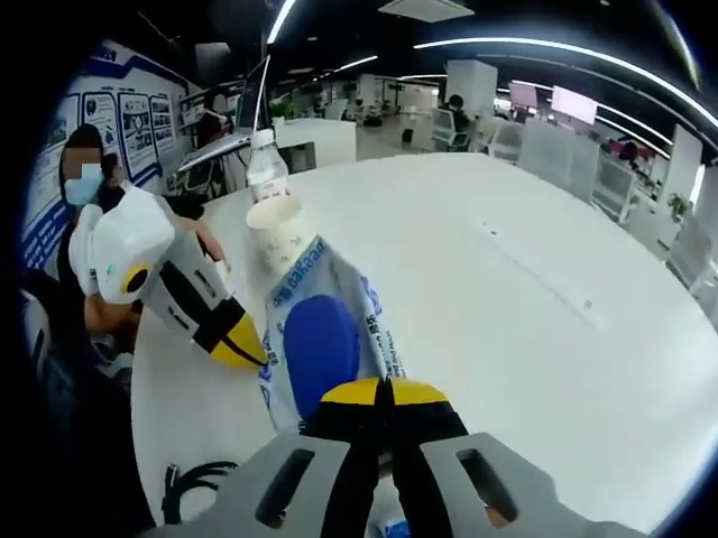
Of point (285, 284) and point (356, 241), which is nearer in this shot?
point (285, 284)

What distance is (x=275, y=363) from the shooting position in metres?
0.197

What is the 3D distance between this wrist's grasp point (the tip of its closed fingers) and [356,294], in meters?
0.069

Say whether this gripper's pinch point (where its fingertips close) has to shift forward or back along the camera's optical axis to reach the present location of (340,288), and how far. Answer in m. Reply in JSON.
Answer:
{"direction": "forward", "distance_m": 0.068}

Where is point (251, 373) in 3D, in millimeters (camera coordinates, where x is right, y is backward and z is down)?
(-140, -218, 110)

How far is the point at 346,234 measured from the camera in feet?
1.475

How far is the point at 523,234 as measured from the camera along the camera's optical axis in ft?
1.595

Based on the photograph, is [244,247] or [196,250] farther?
[244,247]

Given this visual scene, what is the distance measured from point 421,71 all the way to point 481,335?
19.899ft

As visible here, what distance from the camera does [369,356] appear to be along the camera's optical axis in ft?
0.468

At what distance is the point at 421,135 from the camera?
415.5cm

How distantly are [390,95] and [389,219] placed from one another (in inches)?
239.38

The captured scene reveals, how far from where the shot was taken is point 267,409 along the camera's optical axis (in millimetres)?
188

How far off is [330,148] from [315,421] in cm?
222.8

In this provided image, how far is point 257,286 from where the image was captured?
328 millimetres

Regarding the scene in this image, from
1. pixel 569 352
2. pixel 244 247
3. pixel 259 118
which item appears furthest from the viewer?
pixel 259 118

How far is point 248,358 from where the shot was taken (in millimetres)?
184

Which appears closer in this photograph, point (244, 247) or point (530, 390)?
point (530, 390)

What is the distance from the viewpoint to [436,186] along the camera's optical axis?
714mm

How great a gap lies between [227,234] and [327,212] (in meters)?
0.242

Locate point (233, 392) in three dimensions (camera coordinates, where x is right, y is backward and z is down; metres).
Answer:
(-0.155, -0.196, 0.127)

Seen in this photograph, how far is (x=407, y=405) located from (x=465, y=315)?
0.236m

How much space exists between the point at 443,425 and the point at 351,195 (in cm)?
61.7

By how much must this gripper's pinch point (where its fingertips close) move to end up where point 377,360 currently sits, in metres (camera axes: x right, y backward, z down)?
(-0.012, -0.007, -0.004)

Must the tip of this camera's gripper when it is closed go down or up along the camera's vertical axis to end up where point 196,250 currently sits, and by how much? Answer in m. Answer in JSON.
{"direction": "up", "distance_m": 0.074}

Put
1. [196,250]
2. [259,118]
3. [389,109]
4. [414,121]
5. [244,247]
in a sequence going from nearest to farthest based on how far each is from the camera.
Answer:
[196,250] < [244,247] < [259,118] < [414,121] < [389,109]

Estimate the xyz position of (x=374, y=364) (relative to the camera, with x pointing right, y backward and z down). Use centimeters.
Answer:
(-0.3, -13.7, 5.5)
